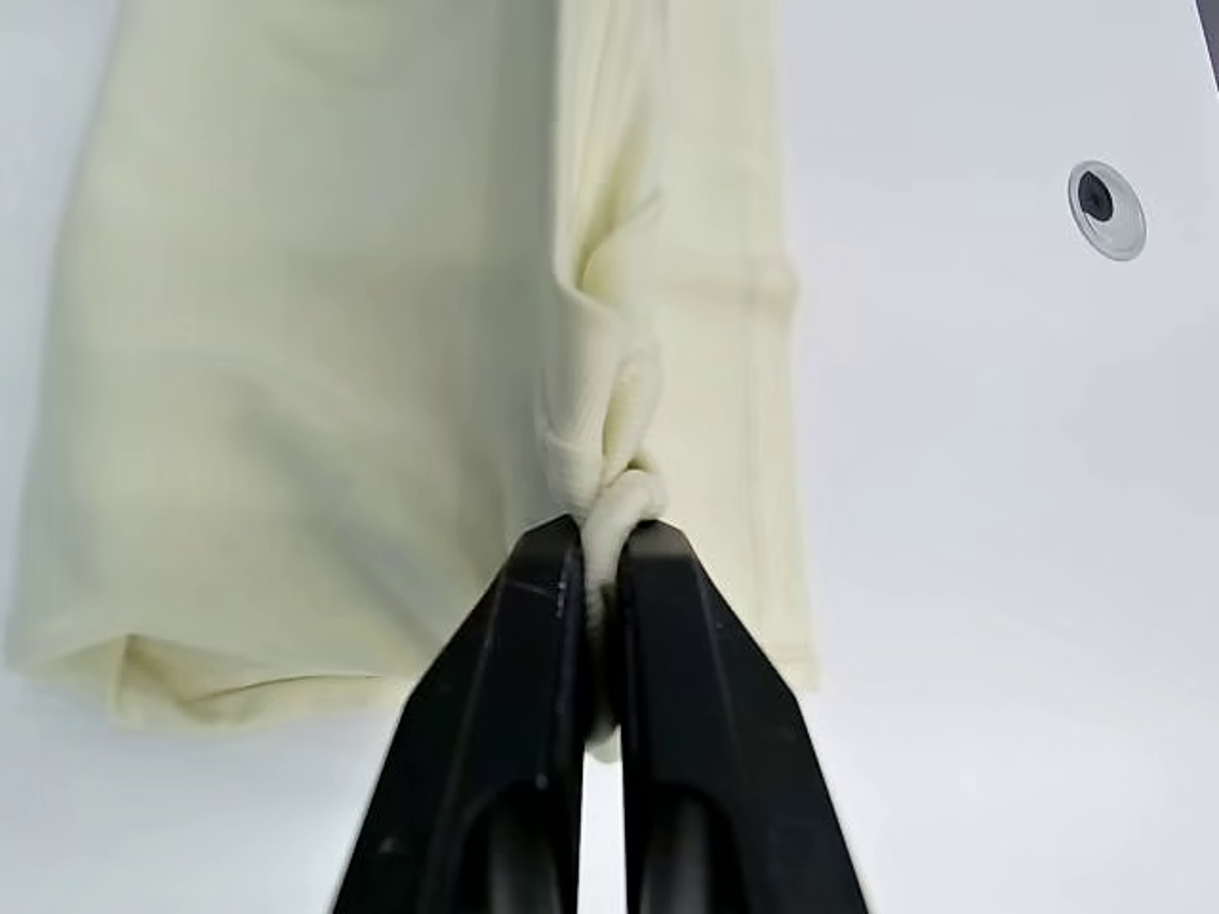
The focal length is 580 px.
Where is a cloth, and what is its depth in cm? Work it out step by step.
Position in the image: (345, 446)
Edges: (46, 363), (787, 363)
Apparent size = 787 - 46 = 741 px
True size ~ 23.4 cm
Distance = focal length * true size / apparent size = 580 * 23.4 / 741 = 18.3 cm
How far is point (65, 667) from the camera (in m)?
0.14
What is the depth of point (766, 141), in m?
0.24
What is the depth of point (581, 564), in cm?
7.6
